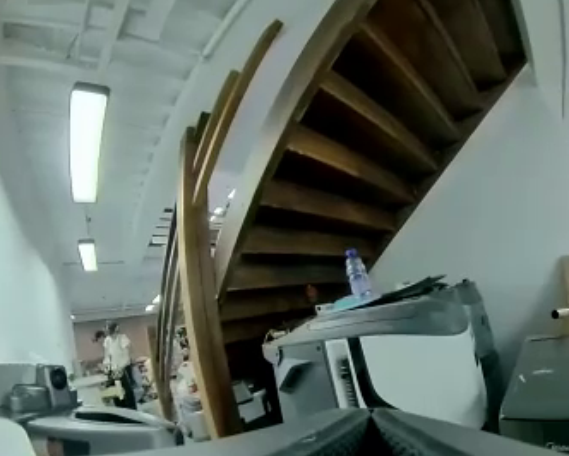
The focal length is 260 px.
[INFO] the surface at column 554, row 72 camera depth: 107.5 cm
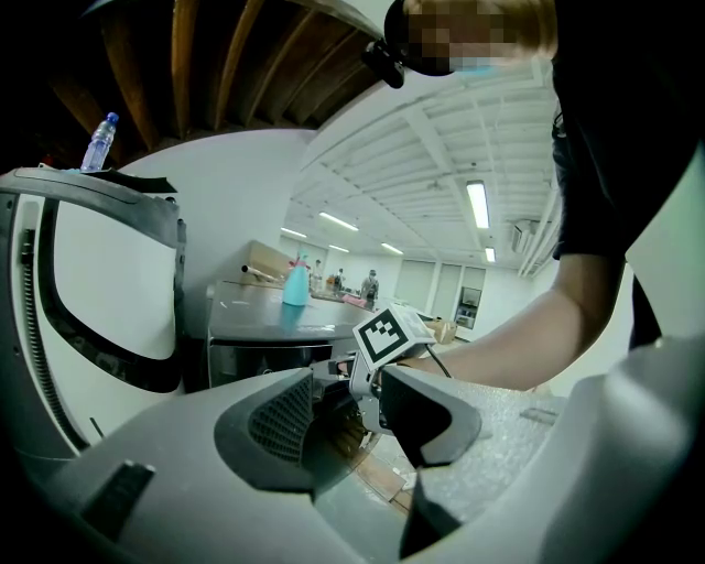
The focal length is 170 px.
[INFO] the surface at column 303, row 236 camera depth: 513.0 cm
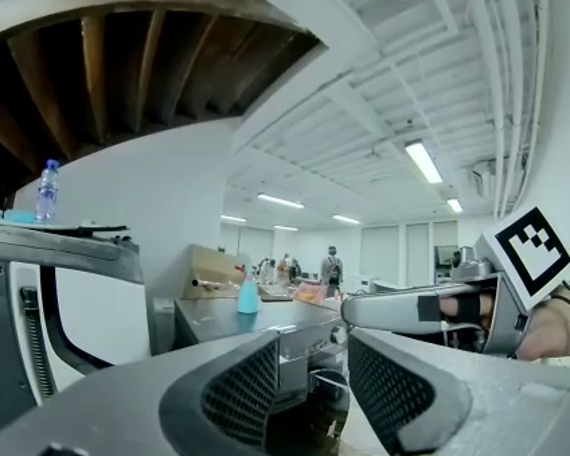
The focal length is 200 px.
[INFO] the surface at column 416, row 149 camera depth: 180.3 cm
